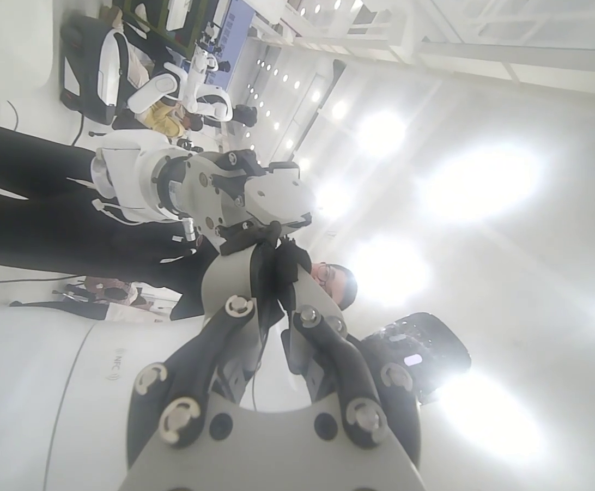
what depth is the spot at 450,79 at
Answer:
471.8 centimetres
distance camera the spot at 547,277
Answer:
383.6 centimetres
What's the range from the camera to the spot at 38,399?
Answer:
21.7 centimetres
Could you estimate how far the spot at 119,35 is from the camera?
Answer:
183.8 centimetres
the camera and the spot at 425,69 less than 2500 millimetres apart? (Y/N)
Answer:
N
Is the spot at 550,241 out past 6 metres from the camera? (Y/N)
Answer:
N
